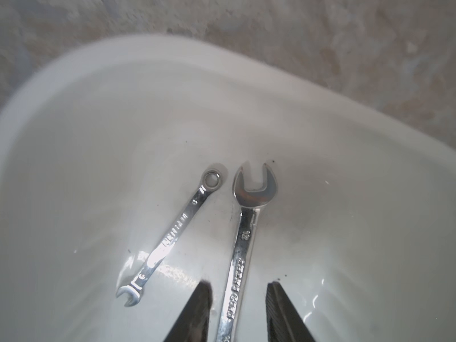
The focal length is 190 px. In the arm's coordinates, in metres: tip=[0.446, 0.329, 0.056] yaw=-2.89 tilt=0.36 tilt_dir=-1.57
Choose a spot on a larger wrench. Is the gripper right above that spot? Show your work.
Larger wrench: pixel (252, 201)
Where the gripper would land: (236, 254)
Gap right in the image ~ 0.010 m
Gap up in the image ~ 0.034 m
Image right, in the arm's axes = (cos(yaw), sin(yaw)) = (cos(-2.89), sin(-2.89)) = (-0.969, -0.249)
Image up, in the arm's axes = (-sin(yaw), cos(yaw)) = (0.249, -0.969)
Move = gap right * image right + gap up * image up = 0.010 * (-0.969, -0.249) + 0.034 * (0.249, -0.969) = (-0.001, -0.035) m
Target = tip + move = (0.446, 0.329) + (-0.001, -0.035) = (0.445, 0.294) m
Length of the move = sqrt((-0.001)**2 + (-0.035)**2) = 0.035 m
Lined up (within 0.02 m)? 0.035 >= 0.02, so no
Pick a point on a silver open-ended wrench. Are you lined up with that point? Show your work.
Silver open-ended wrench: pixel (133, 289)
Where the gripper would land: (236, 254)
Gap right in the image ~ -0.065 m
Gap up in the image ~ -0.017 m
Image right, in the arm's axes = (cos(yaw), sin(yaw)) = (cos(-2.89), sin(-2.89)) = (-0.969, -0.249)
Image up, in the arm's axes = (-sin(yaw), cos(yaw)) = (0.249, -0.969)
Move = gap right * image right + gap up * image up = -0.065 * (-0.969, -0.249) + (-0.017) * (0.249, -0.969) = (0.059, 0.033) m
Target = tip + move = (0.446, 0.329) + (0.059, 0.033) = (0.505, 0.362) m
Length of the move = sqrt(0.059**2 + 0.033**2) = 0.068 m
Lined up (within 0.02 m)? 0.068 >= 0.02, so no
